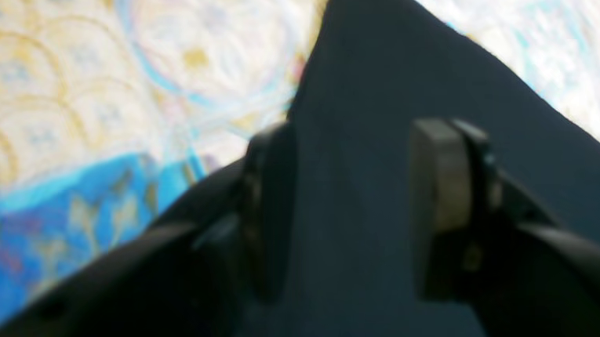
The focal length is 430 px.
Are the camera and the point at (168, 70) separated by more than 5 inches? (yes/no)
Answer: yes
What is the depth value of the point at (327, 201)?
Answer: 10.0 inches
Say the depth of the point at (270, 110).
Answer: 9.7 inches
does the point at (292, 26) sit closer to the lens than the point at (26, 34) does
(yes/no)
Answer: no
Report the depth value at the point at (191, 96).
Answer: 9.1 inches
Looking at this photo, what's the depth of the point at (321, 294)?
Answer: 9.9 inches
